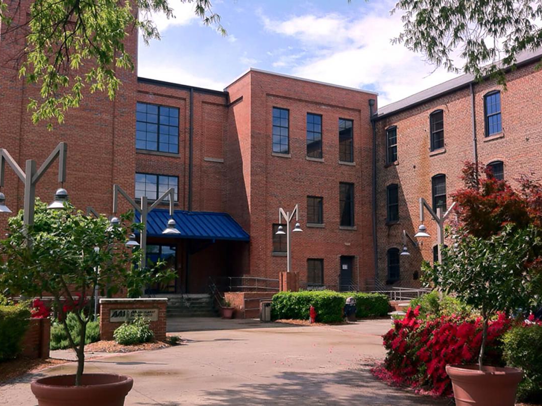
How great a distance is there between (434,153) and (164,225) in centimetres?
1401

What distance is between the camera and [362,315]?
25989 millimetres

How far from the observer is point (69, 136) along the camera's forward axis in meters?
25.0

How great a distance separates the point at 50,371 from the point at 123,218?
5.07 meters

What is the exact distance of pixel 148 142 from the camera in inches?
1249

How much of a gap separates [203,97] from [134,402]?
87.8 feet

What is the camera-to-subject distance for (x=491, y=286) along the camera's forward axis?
7528 mm

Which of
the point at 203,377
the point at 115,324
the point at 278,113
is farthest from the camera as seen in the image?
the point at 278,113

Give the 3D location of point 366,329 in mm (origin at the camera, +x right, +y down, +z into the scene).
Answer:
(3263, 4357, 20702)

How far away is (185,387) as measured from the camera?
29.9 feet

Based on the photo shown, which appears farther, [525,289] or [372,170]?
[372,170]

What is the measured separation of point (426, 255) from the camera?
99.2ft

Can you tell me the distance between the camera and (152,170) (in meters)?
31.5

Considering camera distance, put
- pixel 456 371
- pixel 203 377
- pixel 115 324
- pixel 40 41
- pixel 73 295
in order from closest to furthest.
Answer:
pixel 456 371, pixel 203 377, pixel 40 41, pixel 115 324, pixel 73 295

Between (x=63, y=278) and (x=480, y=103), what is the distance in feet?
84.3

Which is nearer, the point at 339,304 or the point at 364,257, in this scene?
the point at 339,304

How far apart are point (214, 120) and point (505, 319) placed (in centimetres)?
2604

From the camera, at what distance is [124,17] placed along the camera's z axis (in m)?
12.2

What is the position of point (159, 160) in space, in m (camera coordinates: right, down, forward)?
(-5.88, -2.27, 31.75)

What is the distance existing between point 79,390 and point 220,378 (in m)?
4.69

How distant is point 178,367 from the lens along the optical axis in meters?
11.1

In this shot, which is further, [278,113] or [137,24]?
[278,113]

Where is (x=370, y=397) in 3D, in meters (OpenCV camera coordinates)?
(1.43, 2.79, 8.63)
